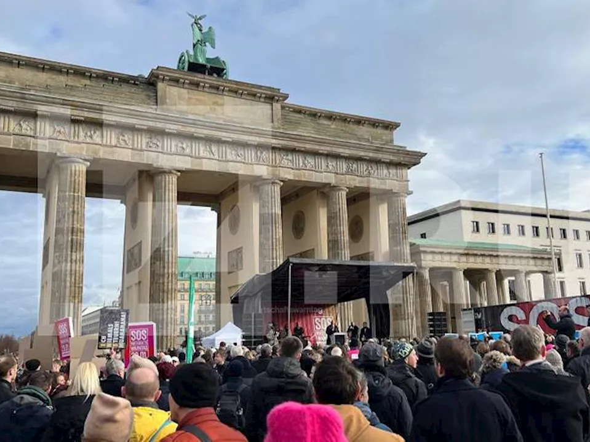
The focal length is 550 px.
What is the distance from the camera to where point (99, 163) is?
92.8ft

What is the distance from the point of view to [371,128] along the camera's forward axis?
117ft

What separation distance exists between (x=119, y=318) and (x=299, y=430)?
53.7 feet

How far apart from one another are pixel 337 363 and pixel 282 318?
28036 mm

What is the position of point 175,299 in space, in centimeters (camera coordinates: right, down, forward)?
(-595, 390, 2774)

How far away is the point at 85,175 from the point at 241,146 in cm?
828

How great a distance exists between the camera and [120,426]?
2846mm

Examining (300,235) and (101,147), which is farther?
(300,235)

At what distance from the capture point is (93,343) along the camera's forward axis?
50.7 feet

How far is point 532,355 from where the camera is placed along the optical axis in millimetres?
4189

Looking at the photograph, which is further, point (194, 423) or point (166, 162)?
point (166, 162)

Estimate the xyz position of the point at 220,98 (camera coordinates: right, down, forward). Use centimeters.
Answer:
(-414, -686, 3086)

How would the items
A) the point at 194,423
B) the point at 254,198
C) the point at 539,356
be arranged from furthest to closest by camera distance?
the point at 254,198, the point at 539,356, the point at 194,423

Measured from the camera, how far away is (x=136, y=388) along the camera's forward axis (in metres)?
3.79

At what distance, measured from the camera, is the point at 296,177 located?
31733 mm

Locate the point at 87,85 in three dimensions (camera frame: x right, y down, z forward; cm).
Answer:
(-1049, -684, 2826)

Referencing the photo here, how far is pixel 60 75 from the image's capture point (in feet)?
91.7

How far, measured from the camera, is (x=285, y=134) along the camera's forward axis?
103ft

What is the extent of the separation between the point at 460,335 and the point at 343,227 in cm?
2530

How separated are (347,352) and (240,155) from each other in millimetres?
21542

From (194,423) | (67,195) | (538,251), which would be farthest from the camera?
(538,251)

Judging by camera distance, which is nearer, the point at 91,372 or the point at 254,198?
the point at 91,372

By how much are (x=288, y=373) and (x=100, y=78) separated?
88.7ft
